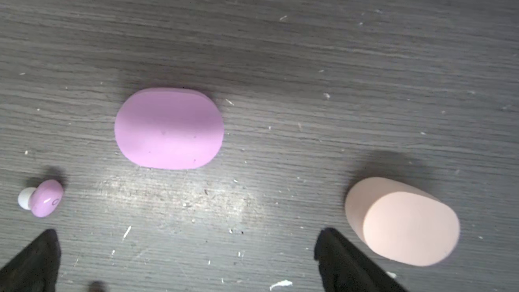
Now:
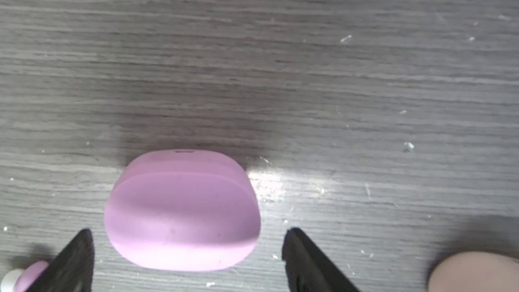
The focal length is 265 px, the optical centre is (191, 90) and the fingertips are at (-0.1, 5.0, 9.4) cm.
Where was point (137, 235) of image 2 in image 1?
[138, 136]
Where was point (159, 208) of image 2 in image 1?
[155, 117]
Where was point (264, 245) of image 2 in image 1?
[227, 171]
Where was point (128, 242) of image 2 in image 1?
[130, 142]
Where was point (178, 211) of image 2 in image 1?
[168, 119]
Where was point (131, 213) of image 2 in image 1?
[135, 121]
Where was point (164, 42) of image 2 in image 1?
[163, 11]
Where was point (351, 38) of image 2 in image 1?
[286, 17]
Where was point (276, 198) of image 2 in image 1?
[237, 132]
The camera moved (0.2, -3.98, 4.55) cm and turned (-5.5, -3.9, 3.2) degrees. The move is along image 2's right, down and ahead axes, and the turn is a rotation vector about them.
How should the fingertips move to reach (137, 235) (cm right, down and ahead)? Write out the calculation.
Match in image 1: (138, 136)
Lens distortion: small
Corrected for the turn = (138, 136) rotated by (5.5, 3.9, -3.2) degrees = (159, 112)
Shift in y = 112 − 235 = -123 px
Pixels from centre = 112 − 90 = 22 px
Depth = (focal length × move down − pixels from centre × move ahead) ÷ shift = (265 × (-3.98) − 22 × 4.55) ÷ (-123) = (-1054.7 − 100.1) ÷ (-123) = -1154.8 ÷ (-123) = 9.4 cm
Right of the camera ≈ -1.9 cm
Down from the camera ≈ 4.8 cm
Offset = (right, down, depth) − fingertips = (-1.9, 4.8, 9.4) − (-0.1, 5.0, 9.4) = (-1.8, -0.2, 0.0) cm
Between the fingers? yes
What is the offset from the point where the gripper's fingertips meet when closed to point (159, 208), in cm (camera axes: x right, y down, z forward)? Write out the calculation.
Match in image 1: (155, 117)
Lens distortion: small
Corrected for the turn = (155, 117) rotated by (5.5, 3.9, -3.2) degrees = (174, 93)
Shift in y = 93 − 208 = -115 px
Pixels from centre = 93 − 90 = 3 px
Depth = (focal length × move down − pixels from centre × move ahead) ÷ shift = (265 × (-3.98) − 3 × 4.55) ÷ (-115) = (-1054.7 − 13.65) ÷ (-115) = -1068.35 ÷ (-115) = 9.3 cm
Right of the camera ≈ -1.1 cm
Down from the camera ≈ 3.8 cm
Offset = (right, down, depth) − fingertips = (-1.1, 3.8, 9.3) − (-0.1, 5.0, 9.4) = (-1.0, -1.2, -0.1) cm
Between the fingers? maybe
